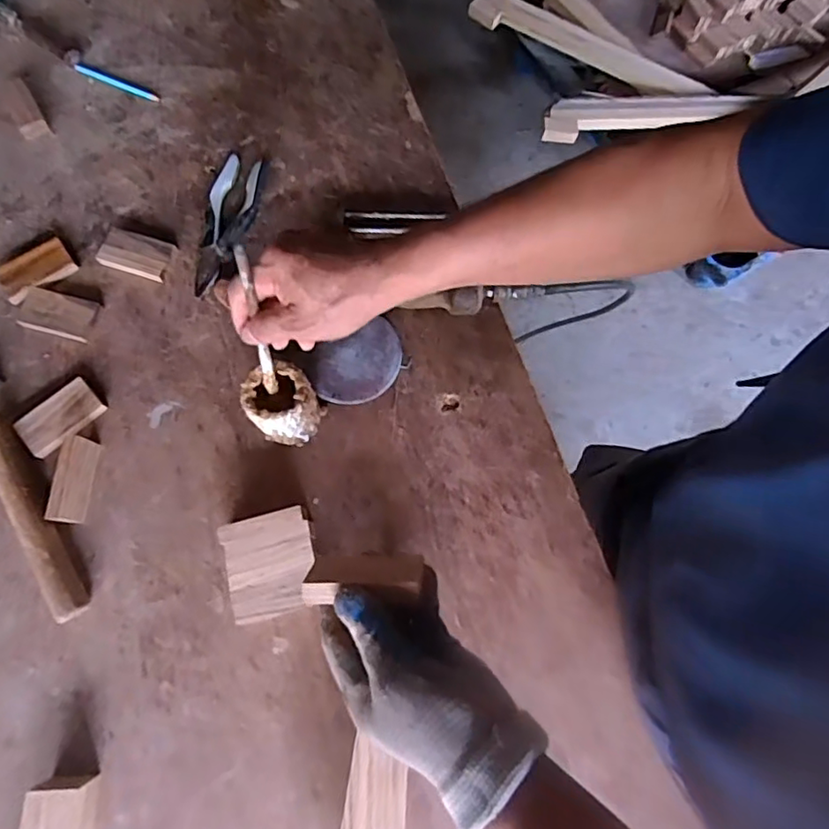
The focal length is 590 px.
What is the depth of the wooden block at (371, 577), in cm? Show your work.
Opposite edges: (302, 583), (424, 575)
Real size across the line of sight ~ 8.8 cm
Apparent size = sqrt((424 - 302)**2 + (583 - 575)**2) = 122 px
Depth = focal length * real size / apparent size = 590 * 8.8 / 122 = 42.6 cm
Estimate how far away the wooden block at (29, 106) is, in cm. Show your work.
Opposite edges: (9, 79), (42, 137)
Real size across the line of sight ~ 8.7 cm
Apparent size = sqrt((42 - 9)**2 + (137 - 79)**2) = 67 px
Depth = focal length * real size / apparent size = 590 * 8.7 / 67 = 76.6 cm
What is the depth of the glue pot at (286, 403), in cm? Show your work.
Opposite edges: (282, 360), (282, 445)
Real size across the line of sight ~ 8.7 cm
Apparent size = 445 - 360 = 85 px
Depth = focal length * real size / apparent size = 590 * 8.7 / 85 = 60.4 cm
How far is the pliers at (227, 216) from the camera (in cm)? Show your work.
Opposite edges: (236, 152), (201, 298)
Real size across the line of sight ~ 18.4 cm
Apparent size = sqrt((236 - 201)**2 + (298 - 152)**2) = 150 px
Depth = focal length * real size / apparent size = 590 * 18.4 / 150 = 72.4 cm
